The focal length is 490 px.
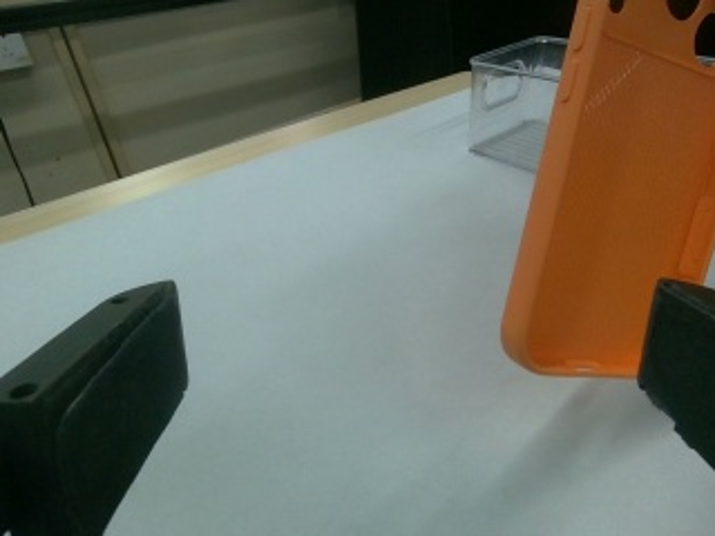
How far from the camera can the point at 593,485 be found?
0.565 ft

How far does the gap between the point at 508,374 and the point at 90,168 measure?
144.1cm

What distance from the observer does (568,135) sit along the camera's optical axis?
0.15m

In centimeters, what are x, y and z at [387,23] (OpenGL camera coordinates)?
(8.5, 68.8, -135.8)

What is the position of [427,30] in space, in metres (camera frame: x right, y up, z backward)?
(0.202, 0.681, -1.381)

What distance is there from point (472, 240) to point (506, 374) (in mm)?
107

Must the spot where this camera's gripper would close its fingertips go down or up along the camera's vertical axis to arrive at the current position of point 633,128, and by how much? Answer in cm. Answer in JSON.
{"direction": "up", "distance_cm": 5.5}

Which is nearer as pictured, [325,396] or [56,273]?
[325,396]

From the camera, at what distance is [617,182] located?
0.545 feet

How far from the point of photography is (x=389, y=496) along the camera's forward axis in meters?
0.17

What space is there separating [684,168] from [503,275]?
0.11 meters

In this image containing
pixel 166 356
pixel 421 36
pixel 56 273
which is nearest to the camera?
pixel 166 356

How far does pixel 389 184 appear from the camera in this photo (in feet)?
1.20

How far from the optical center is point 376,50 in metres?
1.40

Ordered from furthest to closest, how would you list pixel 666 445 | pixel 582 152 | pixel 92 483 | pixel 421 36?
1. pixel 421 36
2. pixel 666 445
3. pixel 582 152
4. pixel 92 483

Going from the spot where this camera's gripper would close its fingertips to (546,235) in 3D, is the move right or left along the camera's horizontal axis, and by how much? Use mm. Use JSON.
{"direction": "right", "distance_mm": 50}

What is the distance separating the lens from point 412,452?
0.19 m

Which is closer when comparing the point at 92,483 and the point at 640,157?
the point at 92,483

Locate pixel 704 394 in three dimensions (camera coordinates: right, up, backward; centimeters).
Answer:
(5.6, -2.0, -7.6)

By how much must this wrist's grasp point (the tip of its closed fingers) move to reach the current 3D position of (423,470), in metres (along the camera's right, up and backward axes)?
(0.014, -0.069, -0.068)

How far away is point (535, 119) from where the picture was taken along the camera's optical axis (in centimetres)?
34.5

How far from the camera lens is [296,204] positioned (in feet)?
1.15

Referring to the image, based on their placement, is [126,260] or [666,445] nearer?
[666,445]

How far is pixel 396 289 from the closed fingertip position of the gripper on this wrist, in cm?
15.4

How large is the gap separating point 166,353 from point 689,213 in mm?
186

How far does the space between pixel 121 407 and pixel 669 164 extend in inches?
7.34

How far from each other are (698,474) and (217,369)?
0.653 feet
